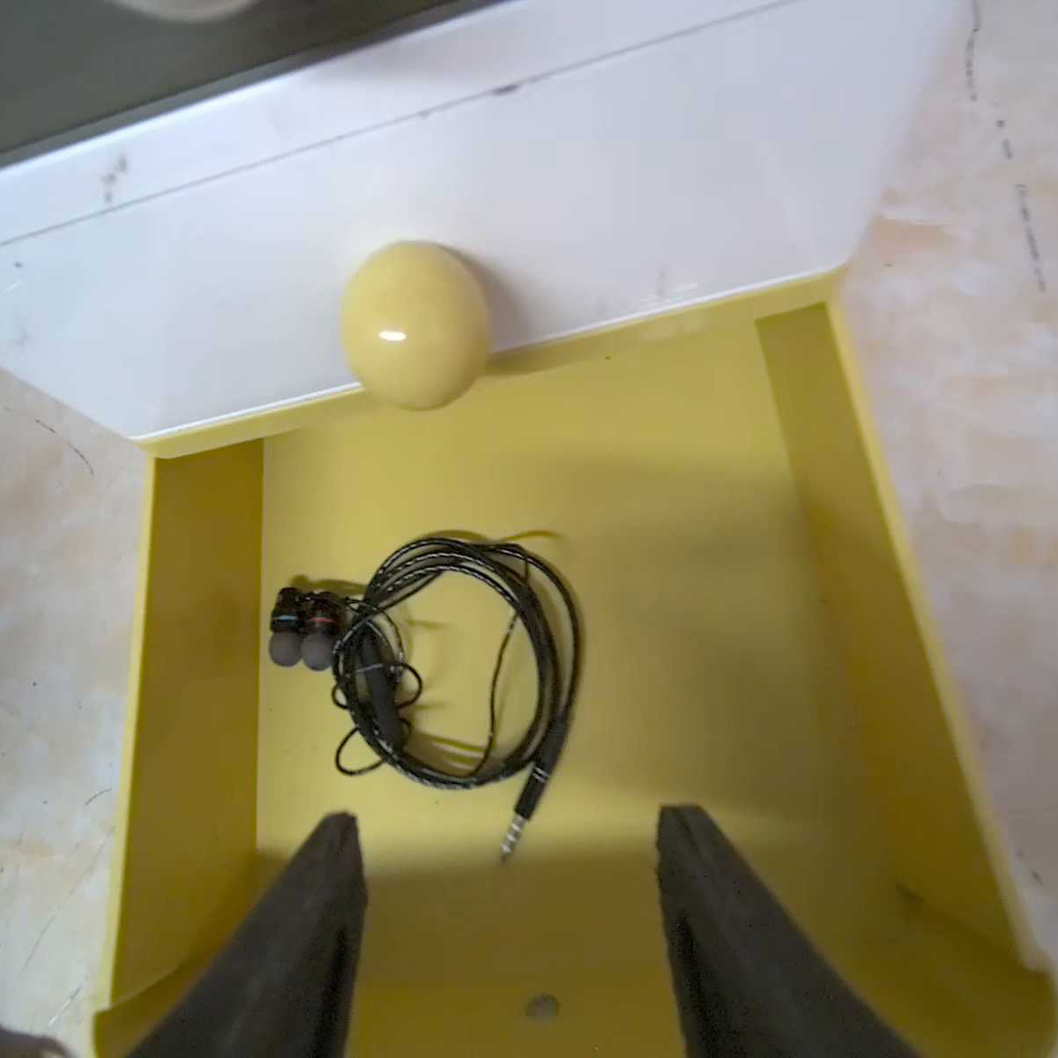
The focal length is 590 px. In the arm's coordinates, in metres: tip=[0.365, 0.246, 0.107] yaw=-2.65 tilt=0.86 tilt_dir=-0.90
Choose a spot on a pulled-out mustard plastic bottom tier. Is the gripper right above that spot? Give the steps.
Pulled-out mustard plastic bottom tier: at (679, 460)
Spot straight below the gripper: (570, 820)
Gap right in the image ≈ 0.041 m
Gap up in the image ≈ 0.105 m
Image right, in the arm's axes = (cos(yaw), sin(yaw)) = (cos(-2.65), sin(-2.65)) = (-0.882, -0.472)
Image up, in the arm's axes = (-sin(yaw), cos(yaw)) = (0.472, -0.882)
Move = gap right × image right + gap up × image up = 0.041 × (-0.882, -0.472) + 0.105 × (0.472, -0.882) = (0.013, -0.112) m
New position = tip + move = (0.365, 0.246) + (0.013, -0.112) = (0.378, 0.134) m
Length of the move = √(0.013² + (-0.112)²) = 0.113 m
Lined up (within 0.02 m)? 0.113 ≥ 0.02, so no
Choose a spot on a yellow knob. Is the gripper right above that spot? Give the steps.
Yellow knob: at (414, 310)
Spot straight below the gripper: (570, 820)
Gap right in the image ≈ -0.013 m
Gap up in the image ≈ 0.084 m
Image right, in the arm's axes = (cos(yaw), sin(yaw)) = (cos(-2.65), sin(-2.65)) = (-0.882, -0.472)
Image up, in the arm's axes = (-sin(yaw), cos(yaw)) = (0.472, -0.882)
Move = gap right × image right + gap up × image up = -0.013 × (-0.882, -0.472) + 0.084 × (0.472, -0.882) = (0.051, -0.068) m
New position = tip + move = (0.365, 0.246) + (0.051, -0.068) = (0.416, 0.178) m
Length of the move = √(0.051² + (-0.068)²) = 0.085 m
Lined up (within 0.02 m)? 0.085 ≥ 0.02, so no
